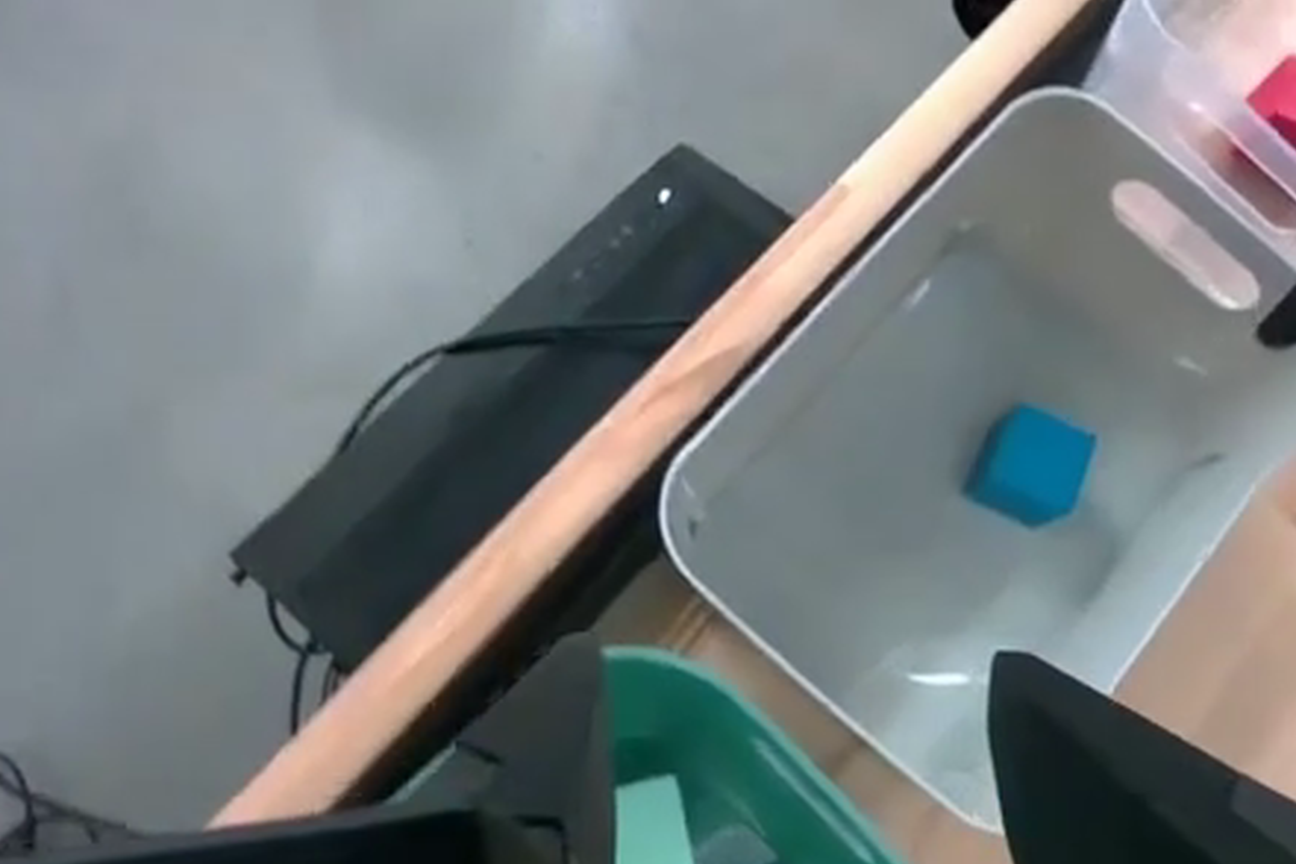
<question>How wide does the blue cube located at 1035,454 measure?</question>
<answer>3 centimeters</answer>
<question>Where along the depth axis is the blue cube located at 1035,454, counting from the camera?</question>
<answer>32 centimeters</answer>
